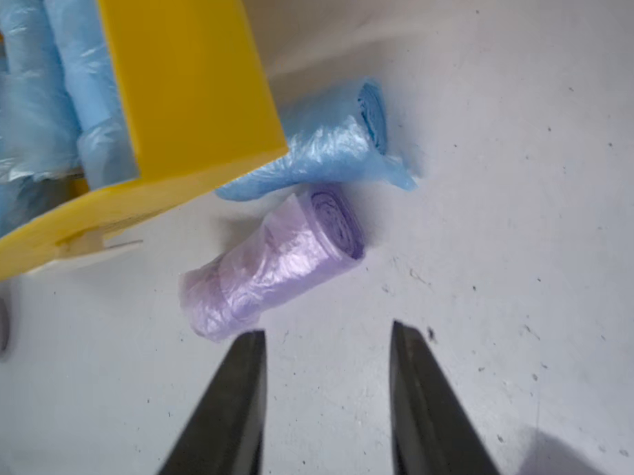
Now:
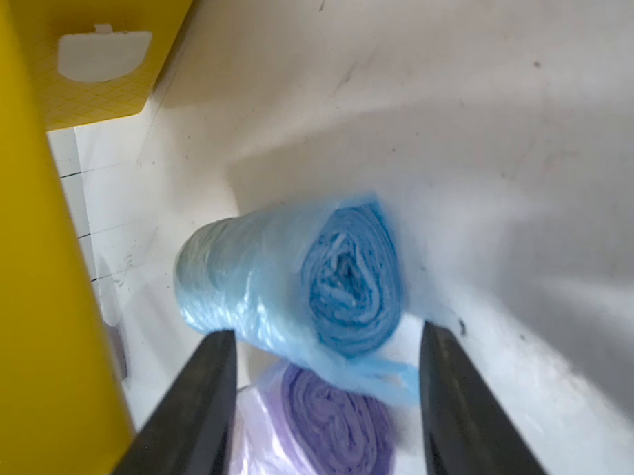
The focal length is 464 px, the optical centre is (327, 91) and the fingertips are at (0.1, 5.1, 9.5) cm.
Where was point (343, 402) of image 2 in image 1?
[336, 217]
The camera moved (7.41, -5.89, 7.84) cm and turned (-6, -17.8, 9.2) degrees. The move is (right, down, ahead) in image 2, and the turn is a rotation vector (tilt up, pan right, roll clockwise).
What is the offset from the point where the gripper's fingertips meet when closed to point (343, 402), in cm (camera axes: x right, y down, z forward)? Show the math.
Same point in image 1: (336, 217)
Lens distortion: small
Corrected for the turn = (336, 217) rotated by (6, 17.8, -9.2) degrees = (501, 157)
Shift in y = 157 − 402 = -245 px
Pixels from centre = 157 − 91 = 66 px
Depth = (focal length × move down − pixels from centre × move ahead) / shift = (464 × (-5.89) − 66 × 7.84) / (-245) = (-2732.96 − 517.44) / (-245) = -3250.4 / (-245) = 13.3 cm
Right of the camera ≈ 0.5 cm
Down from the camera ≈ 8.3 cm
Offset = (right, down, depth) − fingertips = (0.5, 8.3, 13.3) − (0.1, 5.1, 9.5) = (0.4, 3.2, 3.8) cm
Between the fingers? no
